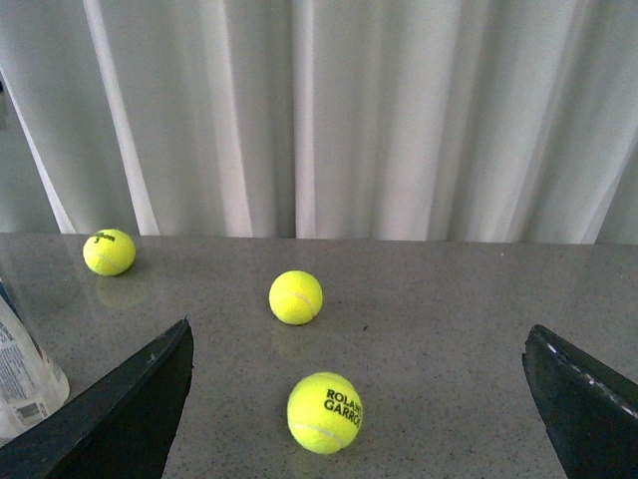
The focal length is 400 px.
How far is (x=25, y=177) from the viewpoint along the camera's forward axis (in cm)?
67.5

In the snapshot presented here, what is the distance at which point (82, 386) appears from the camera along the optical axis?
1.385 feet

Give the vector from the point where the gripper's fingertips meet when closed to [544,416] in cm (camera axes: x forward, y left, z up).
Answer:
(-0.9, -4.4, -1.7)

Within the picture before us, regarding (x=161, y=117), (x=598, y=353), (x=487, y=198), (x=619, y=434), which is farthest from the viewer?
(x=487, y=198)

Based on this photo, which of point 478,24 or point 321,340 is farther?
point 478,24

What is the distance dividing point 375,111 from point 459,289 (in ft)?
1.00

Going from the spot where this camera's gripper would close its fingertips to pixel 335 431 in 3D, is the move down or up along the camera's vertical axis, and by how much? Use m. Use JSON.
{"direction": "down", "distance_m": 0.132}

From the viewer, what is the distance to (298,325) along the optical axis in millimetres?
508

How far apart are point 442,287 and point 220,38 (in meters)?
0.47

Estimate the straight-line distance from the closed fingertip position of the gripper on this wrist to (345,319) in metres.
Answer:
0.43

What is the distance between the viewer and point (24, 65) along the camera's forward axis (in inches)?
22.03

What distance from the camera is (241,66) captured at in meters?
0.55

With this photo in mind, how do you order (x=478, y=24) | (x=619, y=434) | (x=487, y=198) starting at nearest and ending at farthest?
(x=619, y=434), (x=478, y=24), (x=487, y=198)

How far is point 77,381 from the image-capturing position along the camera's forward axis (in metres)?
0.43

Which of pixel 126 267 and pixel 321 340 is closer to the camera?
pixel 321 340

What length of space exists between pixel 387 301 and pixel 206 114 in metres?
0.40

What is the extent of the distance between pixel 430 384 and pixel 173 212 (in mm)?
509

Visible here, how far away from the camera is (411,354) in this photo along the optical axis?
0.47 meters

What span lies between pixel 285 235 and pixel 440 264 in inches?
11.15

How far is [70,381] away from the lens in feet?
1.40

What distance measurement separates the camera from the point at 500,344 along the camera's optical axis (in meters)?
0.49

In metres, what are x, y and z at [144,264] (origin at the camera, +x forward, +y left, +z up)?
(0.629, 0.279, -0.033)

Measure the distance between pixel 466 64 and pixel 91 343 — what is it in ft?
2.09

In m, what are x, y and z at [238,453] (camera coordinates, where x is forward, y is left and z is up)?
(0.357, 0.073, -0.189)

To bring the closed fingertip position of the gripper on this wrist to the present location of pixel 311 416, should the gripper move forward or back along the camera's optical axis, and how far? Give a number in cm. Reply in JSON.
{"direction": "forward", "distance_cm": 22.7}

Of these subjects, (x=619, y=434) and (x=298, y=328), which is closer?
(x=619, y=434)

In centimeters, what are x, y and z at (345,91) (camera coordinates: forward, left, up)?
(59.3, -3.9, 22.9)
